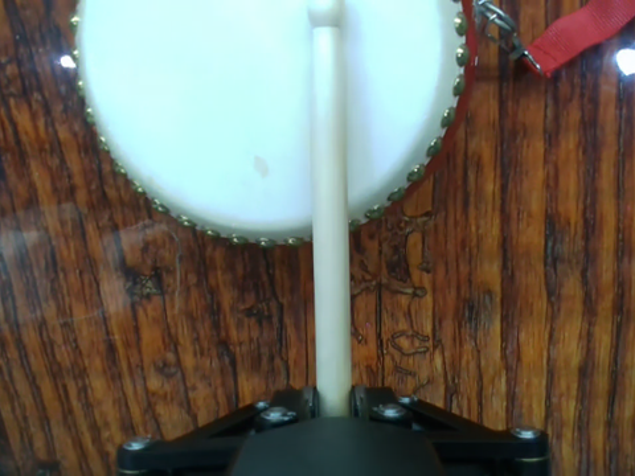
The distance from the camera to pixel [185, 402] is 16.8 inches.
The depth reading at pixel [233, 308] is 15.9 inches.
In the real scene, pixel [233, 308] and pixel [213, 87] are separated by 7.5 inches, point to point.
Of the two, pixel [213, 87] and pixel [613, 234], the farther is pixel [613, 234].
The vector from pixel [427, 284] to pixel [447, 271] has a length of 0.6 inches.
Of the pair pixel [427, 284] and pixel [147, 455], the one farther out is pixel [427, 284].
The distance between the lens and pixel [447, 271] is 14.9 inches.
